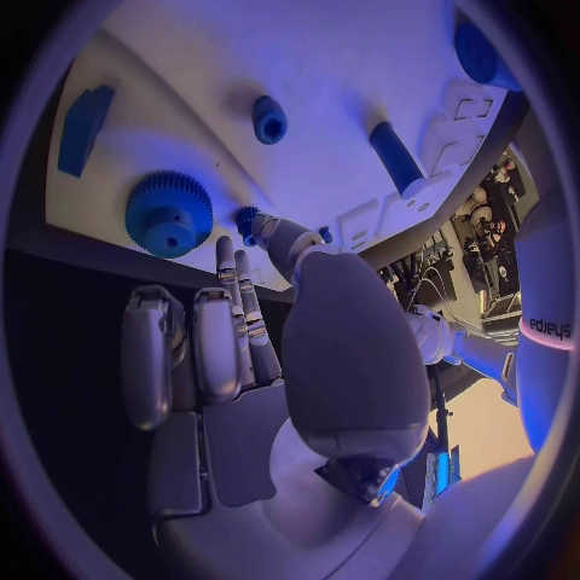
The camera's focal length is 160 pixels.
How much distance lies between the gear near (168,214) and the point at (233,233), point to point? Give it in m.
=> approx 0.073 m
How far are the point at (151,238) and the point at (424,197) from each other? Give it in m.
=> Roughly 0.307 m.
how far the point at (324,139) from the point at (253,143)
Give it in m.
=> It comes to 0.041 m.
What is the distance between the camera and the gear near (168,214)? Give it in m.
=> Roughly 0.076 m from the viewpoint.
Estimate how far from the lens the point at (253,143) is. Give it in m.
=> Around 0.073 m.
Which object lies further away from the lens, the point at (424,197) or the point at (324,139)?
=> It's the point at (424,197).
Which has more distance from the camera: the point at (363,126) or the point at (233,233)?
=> That would be the point at (233,233).
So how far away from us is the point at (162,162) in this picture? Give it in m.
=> Depth: 0.064 m.
